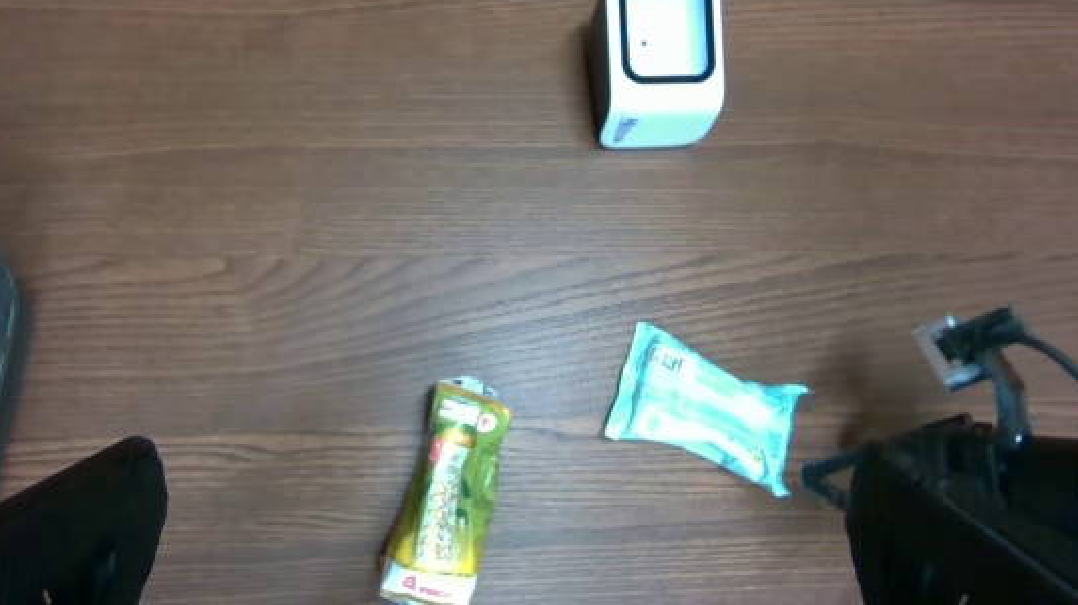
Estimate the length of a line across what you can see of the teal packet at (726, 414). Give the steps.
True size: about 12.9 cm
Endpoints: (622, 379), (792, 437)
Size in pixels = sqrt((792 - 622)^2 + (437 - 379)^2) = 180 px
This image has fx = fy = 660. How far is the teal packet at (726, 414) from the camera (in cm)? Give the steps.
Distance = focal length * true size / size in pixels = 660 * 12.9 / 180 = 47.3 cm
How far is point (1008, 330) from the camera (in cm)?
35.9
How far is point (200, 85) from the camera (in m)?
0.508
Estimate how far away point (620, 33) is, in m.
0.477
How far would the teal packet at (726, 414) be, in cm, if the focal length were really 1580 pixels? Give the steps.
Distance = focal length * true size / size in pixels = 1580 * 12.9 / 180 = 113.2 cm
